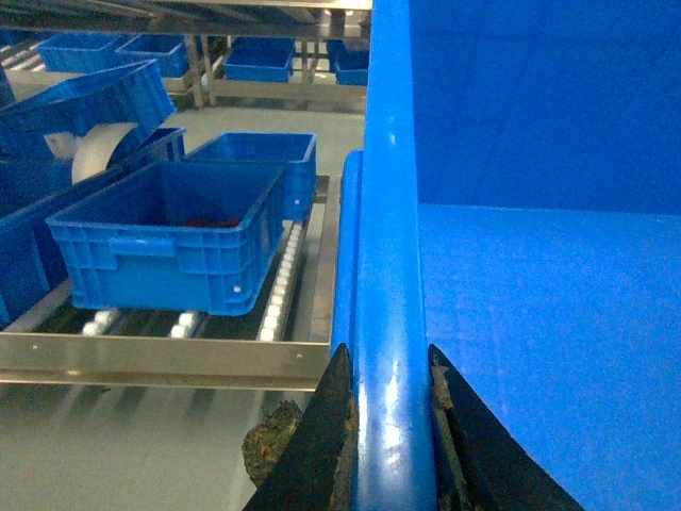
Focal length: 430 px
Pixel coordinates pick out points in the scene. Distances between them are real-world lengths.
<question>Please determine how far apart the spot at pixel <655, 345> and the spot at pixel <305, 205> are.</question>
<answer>93.8 cm</answer>
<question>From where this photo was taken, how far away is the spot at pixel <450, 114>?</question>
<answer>25.5 cm</answer>
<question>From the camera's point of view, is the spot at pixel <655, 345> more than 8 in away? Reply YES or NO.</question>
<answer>YES</answer>
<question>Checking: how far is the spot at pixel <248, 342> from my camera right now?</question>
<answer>64.6 cm</answer>
